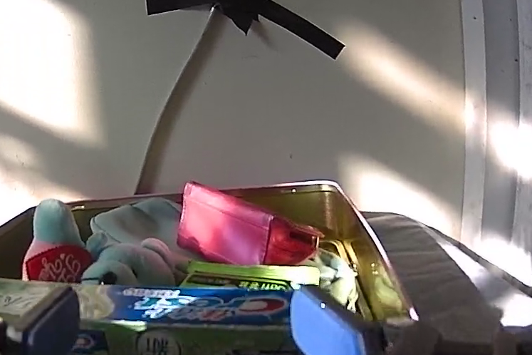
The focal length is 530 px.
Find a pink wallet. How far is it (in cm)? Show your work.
Position in the image: (221, 227)
Edge pixels: (182, 213), (305, 259)
Span in the image = √((305 - 182)² + (259 - 213)²) = 131 px
Real span ≈ 10.0 cm
Depth = focal length · real span / span in the image = 530 · 10.0 / 131 = 40.5 cm
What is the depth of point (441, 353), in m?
0.082
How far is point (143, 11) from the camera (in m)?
0.494
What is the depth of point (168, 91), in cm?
51.4
